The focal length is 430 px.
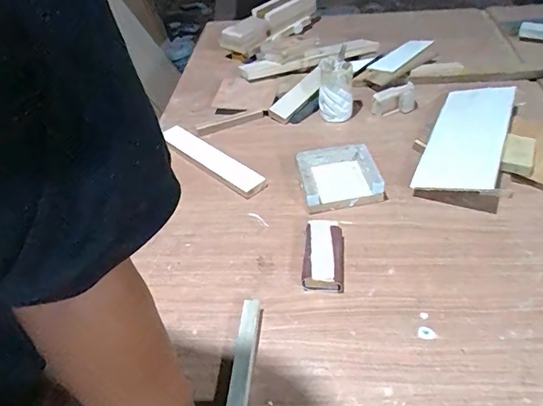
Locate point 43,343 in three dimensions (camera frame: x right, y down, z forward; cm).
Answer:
(-14.4, 8.9, 27.3)

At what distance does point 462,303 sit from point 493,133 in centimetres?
46.2

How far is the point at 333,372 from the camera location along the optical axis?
48.5 centimetres

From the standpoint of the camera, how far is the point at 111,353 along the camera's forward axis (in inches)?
11.25

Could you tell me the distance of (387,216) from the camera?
645 mm

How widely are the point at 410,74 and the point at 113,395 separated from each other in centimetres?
87.9

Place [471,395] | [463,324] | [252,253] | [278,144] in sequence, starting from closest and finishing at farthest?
[471,395]
[463,324]
[252,253]
[278,144]

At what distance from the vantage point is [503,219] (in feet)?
2.052

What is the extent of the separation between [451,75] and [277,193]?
1.641 ft

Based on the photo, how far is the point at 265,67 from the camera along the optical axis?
1.049 metres

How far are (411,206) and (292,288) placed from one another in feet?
0.763

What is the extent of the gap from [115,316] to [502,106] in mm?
803

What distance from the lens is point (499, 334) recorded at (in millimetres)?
495

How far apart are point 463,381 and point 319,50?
771 mm

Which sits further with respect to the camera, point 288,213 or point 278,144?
point 278,144

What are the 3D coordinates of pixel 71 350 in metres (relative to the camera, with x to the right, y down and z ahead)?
(-0.127, 0.094, 0.274)

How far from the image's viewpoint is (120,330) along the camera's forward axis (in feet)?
0.935

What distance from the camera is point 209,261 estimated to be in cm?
63.0

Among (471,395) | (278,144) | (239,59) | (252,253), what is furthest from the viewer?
(239,59)

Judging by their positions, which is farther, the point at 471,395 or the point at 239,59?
the point at 239,59

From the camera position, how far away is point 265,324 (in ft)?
1.770

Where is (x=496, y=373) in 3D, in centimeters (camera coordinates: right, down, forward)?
(25.0, 19.0, 46.3)

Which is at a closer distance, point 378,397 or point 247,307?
point 378,397
